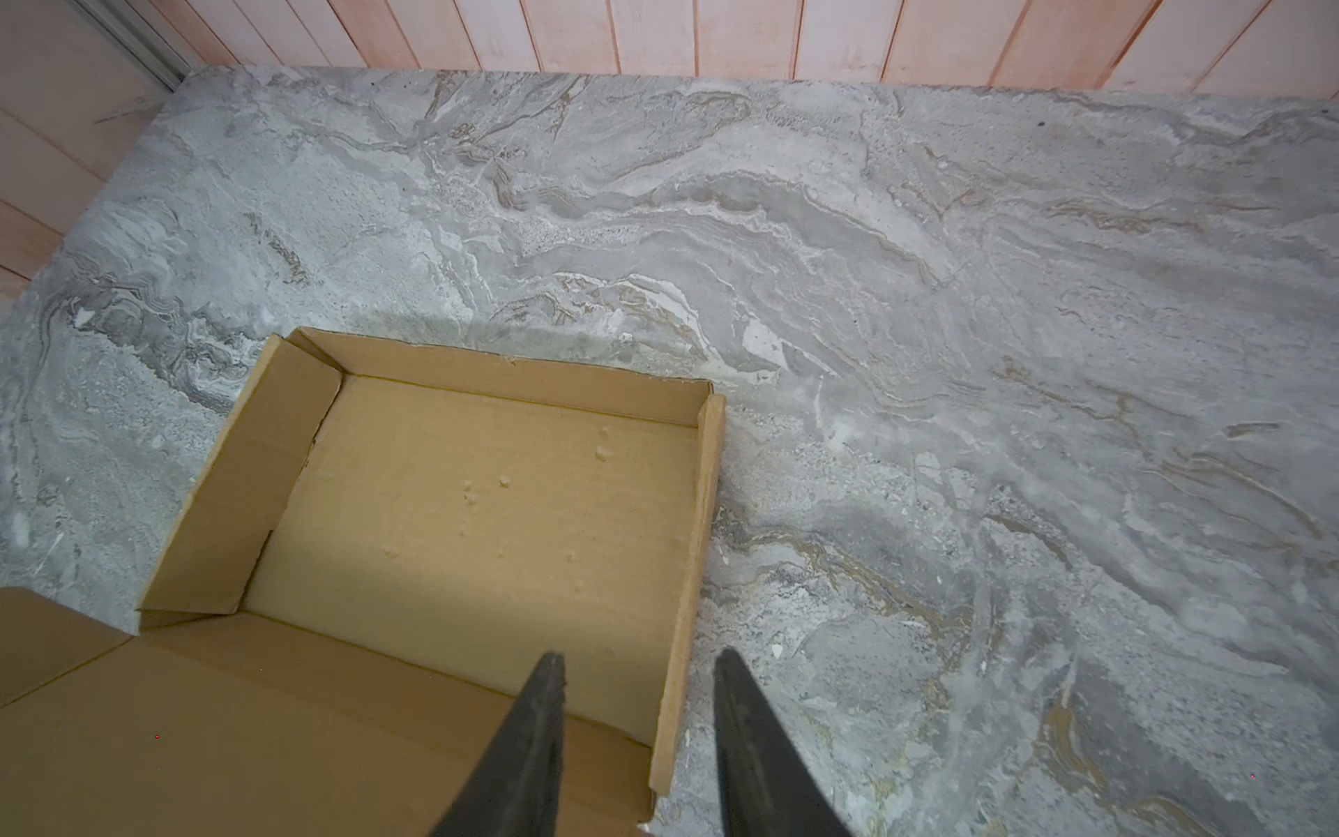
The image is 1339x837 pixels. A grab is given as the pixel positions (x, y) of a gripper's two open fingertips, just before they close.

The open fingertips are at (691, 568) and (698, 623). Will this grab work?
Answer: No

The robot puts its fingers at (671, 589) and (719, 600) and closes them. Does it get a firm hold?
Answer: Yes

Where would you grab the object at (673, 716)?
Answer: [[668, 567], [728, 580]]

